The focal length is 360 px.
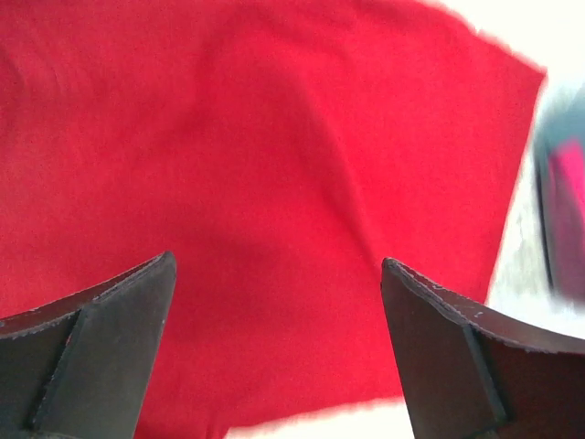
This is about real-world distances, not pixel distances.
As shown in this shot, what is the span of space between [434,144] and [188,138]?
0.910 ft

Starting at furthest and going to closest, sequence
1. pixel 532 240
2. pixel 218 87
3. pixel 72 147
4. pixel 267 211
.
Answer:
pixel 532 240 > pixel 267 211 > pixel 218 87 > pixel 72 147

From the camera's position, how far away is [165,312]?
0.140 meters

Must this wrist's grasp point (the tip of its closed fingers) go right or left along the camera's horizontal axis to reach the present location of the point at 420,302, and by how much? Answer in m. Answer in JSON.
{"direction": "right", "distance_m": 0.043}

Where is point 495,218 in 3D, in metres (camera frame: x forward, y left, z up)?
(0.477, -0.275, 0.005)

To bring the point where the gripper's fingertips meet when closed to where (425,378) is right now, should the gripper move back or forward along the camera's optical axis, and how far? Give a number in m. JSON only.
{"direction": "back", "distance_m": 0.050}

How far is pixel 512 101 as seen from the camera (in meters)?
0.465

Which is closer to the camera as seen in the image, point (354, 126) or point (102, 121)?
point (102, 121)

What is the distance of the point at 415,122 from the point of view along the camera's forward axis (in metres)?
0.394

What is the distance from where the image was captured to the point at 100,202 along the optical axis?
267 mm

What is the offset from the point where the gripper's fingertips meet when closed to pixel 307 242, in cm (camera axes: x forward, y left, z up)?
(20.0, -2.2, -0.3)

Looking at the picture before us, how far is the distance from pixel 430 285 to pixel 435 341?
2.1 centimetres

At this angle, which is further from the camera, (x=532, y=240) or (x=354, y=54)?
(x=532, y=240)

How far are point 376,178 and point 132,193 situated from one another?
0.237 m

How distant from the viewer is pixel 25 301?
253 mm

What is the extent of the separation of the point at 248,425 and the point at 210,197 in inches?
8.84

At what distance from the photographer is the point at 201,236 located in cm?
30.4

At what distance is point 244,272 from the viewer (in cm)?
32.5

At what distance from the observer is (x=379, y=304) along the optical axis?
401mm

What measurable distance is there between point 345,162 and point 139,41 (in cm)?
20.5

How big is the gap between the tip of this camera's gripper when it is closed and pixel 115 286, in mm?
64

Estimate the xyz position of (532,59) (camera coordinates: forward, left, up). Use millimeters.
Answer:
(476, -325, 218)

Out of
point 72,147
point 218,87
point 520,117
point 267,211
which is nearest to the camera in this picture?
point 72,147

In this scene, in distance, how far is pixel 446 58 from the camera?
1.331 ft

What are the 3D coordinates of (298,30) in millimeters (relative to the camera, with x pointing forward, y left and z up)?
(319, -7, 171)

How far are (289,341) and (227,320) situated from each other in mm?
71

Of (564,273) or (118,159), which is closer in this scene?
(118,159)
